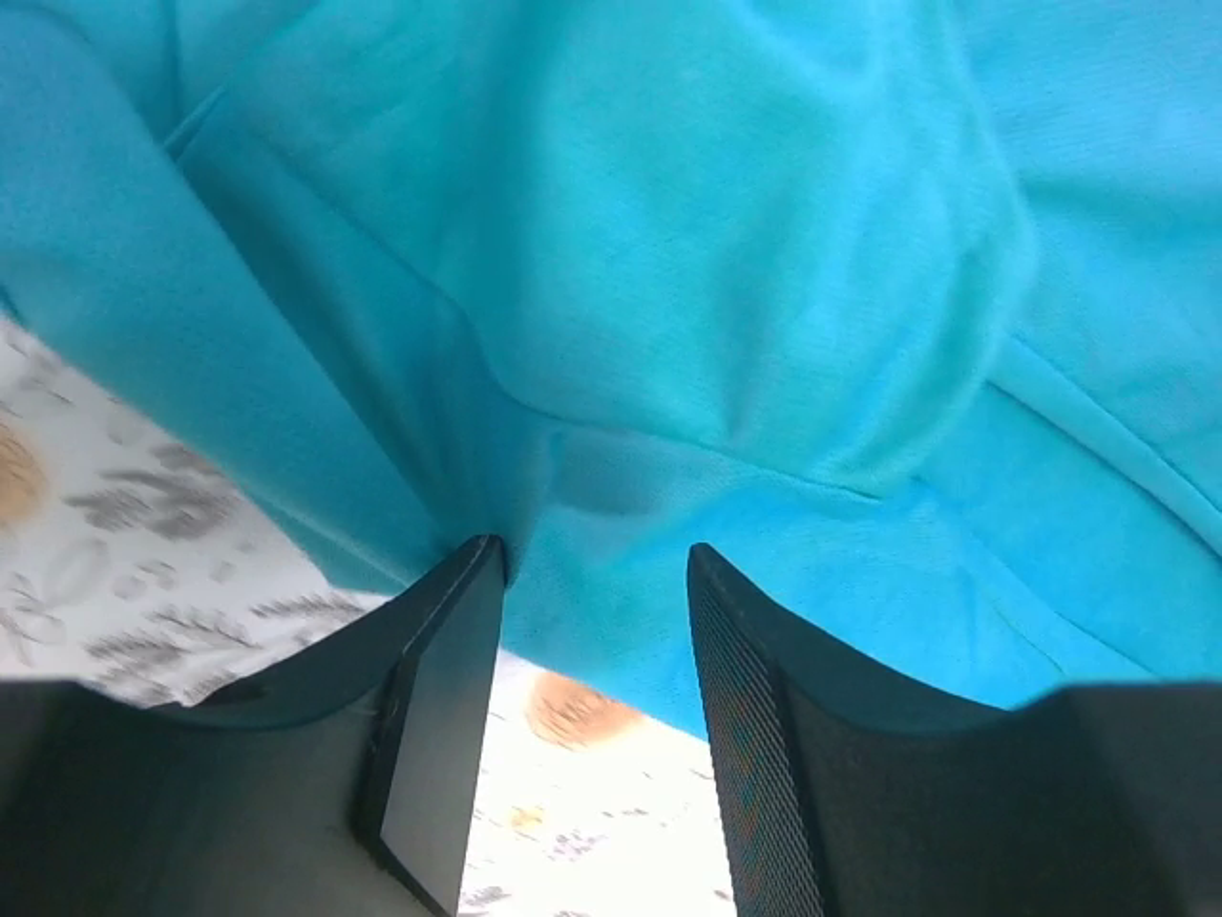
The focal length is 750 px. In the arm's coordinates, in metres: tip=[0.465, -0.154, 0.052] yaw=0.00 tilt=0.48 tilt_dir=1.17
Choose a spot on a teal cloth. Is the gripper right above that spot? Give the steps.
Teal cloth: pixel (833, 291)
Where the gripper would land: (572, 509)
Offset right in the picture ≈ 0.055 m
Offset up in the picture ≈ 0.047 m
Picture right, in the arm's axes = (cos(yaw), sin(yaw)) = (cos(0.00), sin(0.00)) = (1.000, 0.000)
Picture up, in the arm's axes = (-sin(yaw), cos(yaw)) = (0.000, 1.000)
Move = offset right · picture right + offset up · picture up = 0.055 · (1.000, 0.000) + 0.047 · (0.000, 1.000) = (0.055, 0.047) m
New position = tip + move = (0.465, -0.154) + (0.055, 0.047) = (0.520, -0.107) m
Distance to move = √(0.055² + 0.047²) = 0.072 m
Lined up (within 0.02 m)? 0.072 ≥ 0.02, so no
